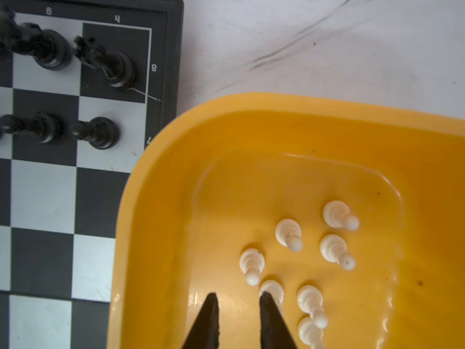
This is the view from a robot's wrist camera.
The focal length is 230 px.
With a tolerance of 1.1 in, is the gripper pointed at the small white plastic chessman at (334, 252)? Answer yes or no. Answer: No.
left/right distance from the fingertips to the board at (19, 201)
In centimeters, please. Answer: 11.9 cm to the left.
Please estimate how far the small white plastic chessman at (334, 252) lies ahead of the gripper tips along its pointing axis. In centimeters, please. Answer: Approximately 3.8 cm.
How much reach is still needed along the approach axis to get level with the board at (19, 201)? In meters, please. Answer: Approximately 0.046 m.
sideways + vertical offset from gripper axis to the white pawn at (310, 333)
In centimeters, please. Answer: 4.7 cm to the right, 5.7 cm down.
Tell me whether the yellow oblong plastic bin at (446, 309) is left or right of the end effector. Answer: Right.
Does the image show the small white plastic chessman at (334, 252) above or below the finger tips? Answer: Above.
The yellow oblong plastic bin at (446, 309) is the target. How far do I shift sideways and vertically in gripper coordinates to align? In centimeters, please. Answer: 10.9 cm to the right, 2.3 cm down.
